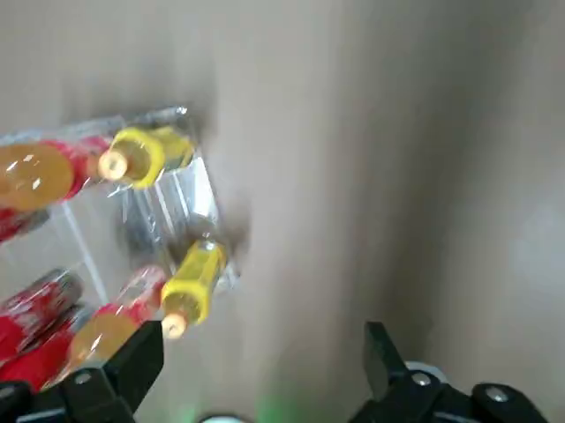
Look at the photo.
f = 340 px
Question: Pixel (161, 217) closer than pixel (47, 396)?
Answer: No

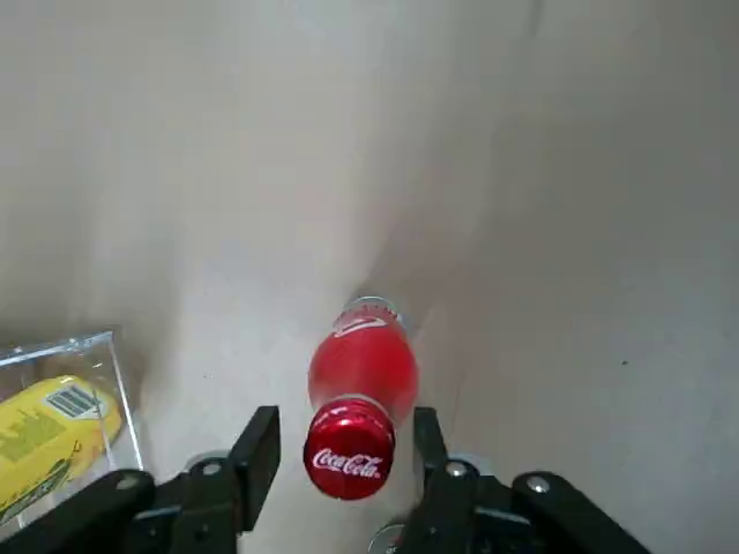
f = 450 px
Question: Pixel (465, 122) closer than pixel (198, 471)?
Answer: No

